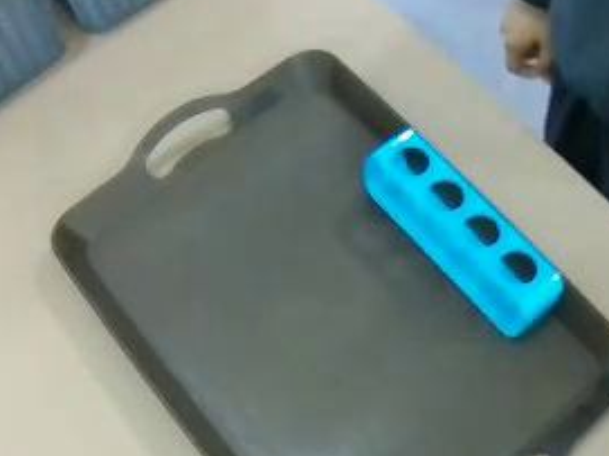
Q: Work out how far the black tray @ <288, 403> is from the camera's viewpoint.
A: ~0.588 meters
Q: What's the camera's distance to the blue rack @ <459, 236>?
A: ~0.577 meters
